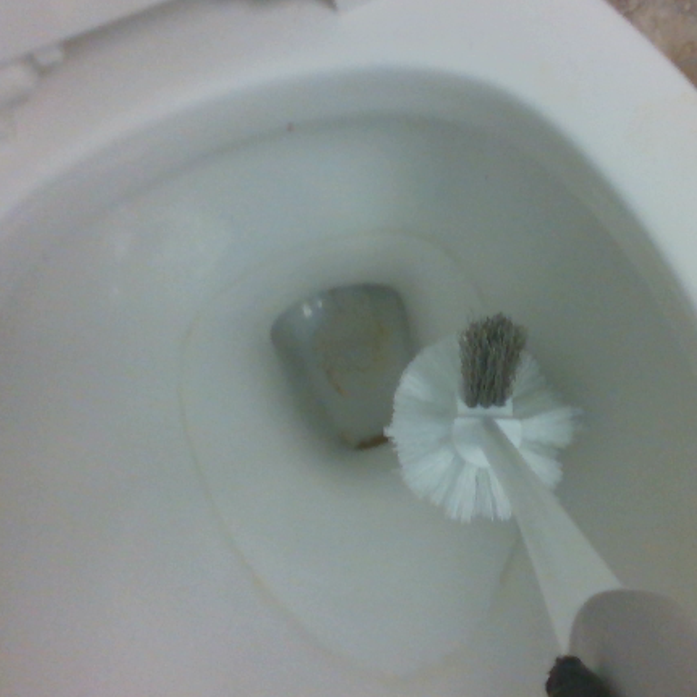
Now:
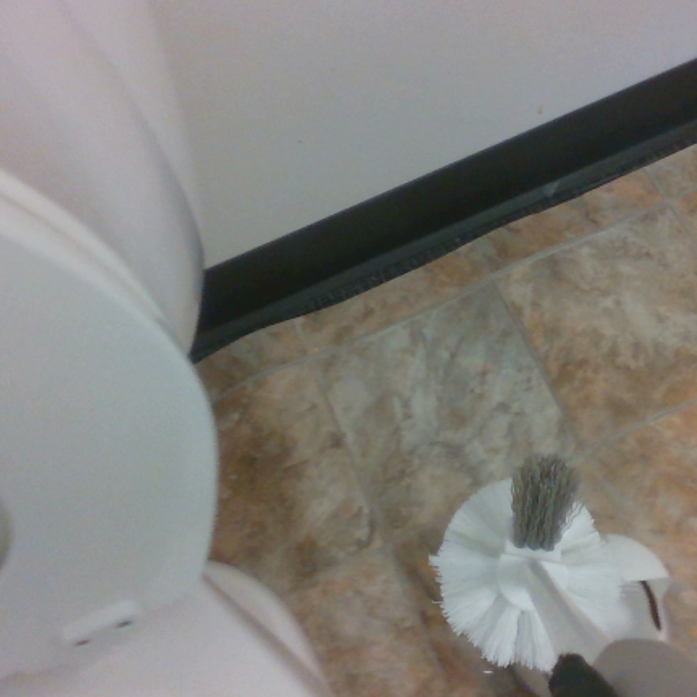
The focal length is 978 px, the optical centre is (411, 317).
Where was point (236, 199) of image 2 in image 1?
out of view
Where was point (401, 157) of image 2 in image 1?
out of view
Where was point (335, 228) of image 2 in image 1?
out of view
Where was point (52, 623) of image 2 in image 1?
out of view
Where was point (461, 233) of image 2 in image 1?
out of view
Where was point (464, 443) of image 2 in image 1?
out of view
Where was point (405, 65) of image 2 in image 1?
out of view
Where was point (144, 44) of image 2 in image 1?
out of view
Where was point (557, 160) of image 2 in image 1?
out of view
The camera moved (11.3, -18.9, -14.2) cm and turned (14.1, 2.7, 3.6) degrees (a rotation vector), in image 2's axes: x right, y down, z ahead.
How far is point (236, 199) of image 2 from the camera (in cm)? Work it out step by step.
Same point in image 1: out of view, so can't triangulate
Depth by eye ≈ 80.6 cm
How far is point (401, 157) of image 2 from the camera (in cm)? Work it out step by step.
Same point in image 1: out of view, so can't triangulate
Depth by eye ≈ 86.0 cm
